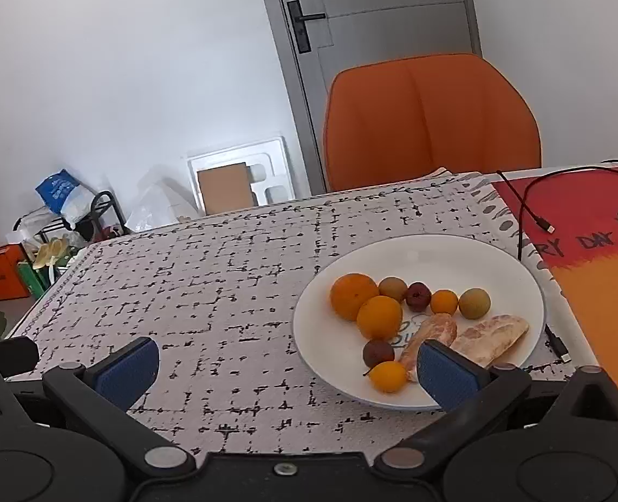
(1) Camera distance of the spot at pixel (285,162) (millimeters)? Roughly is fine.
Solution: 1816
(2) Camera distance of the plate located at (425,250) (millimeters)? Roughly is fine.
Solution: 385
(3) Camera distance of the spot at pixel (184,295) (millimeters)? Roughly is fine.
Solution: 454
